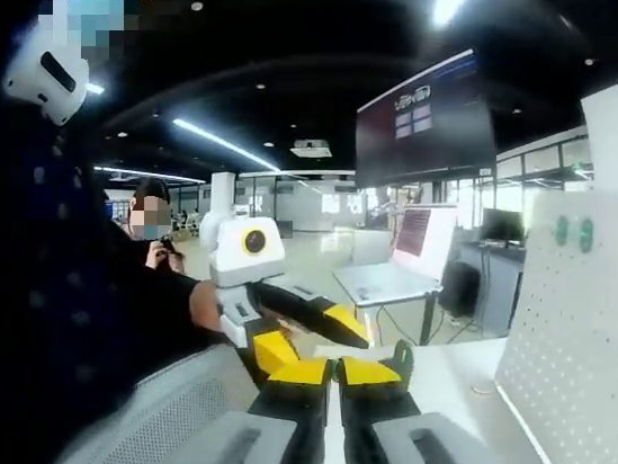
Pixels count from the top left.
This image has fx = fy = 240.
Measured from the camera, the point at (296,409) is 6 centimetres away.
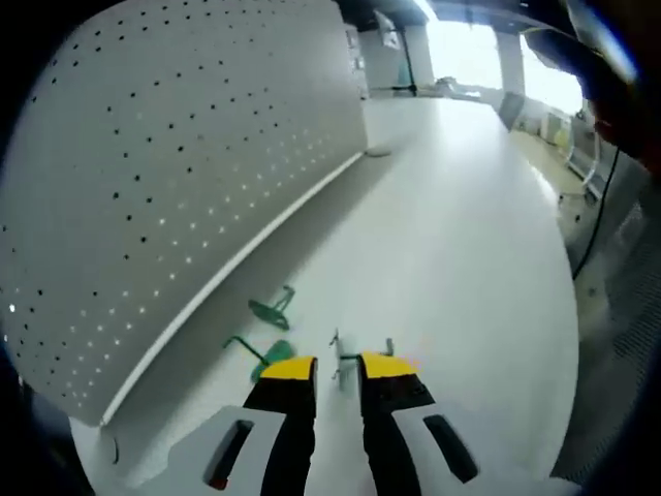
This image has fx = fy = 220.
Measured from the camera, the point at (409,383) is 7 centimetres away.
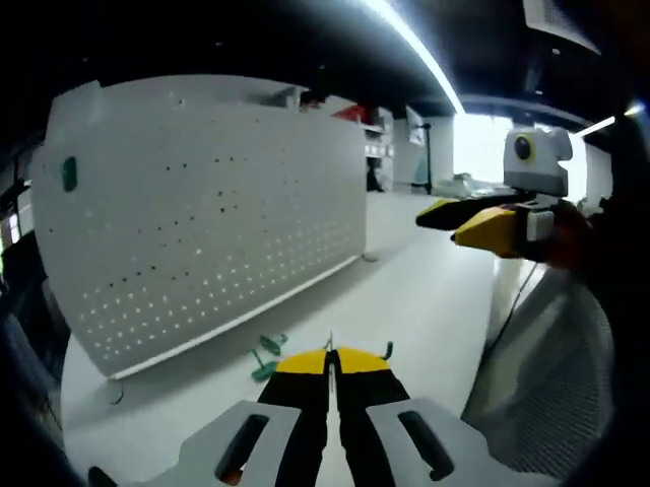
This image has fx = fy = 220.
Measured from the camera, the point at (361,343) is 31 centimetres away.
